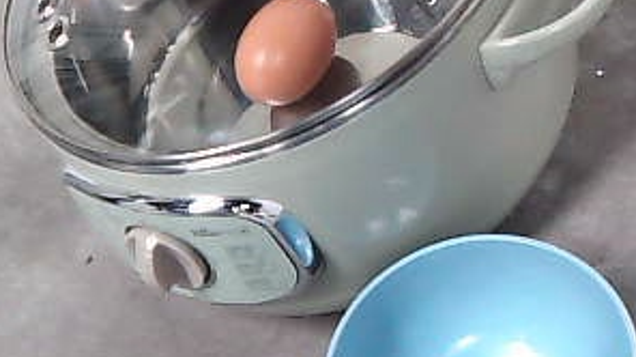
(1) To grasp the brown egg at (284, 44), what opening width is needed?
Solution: 43 mm
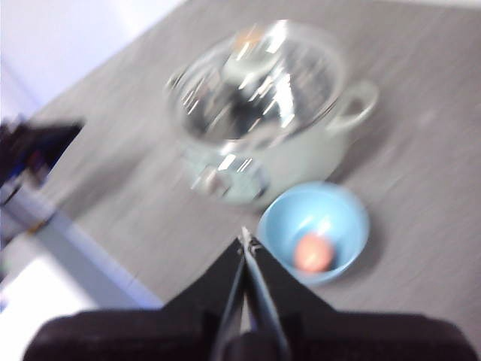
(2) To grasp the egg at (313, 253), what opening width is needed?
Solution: 44 mm
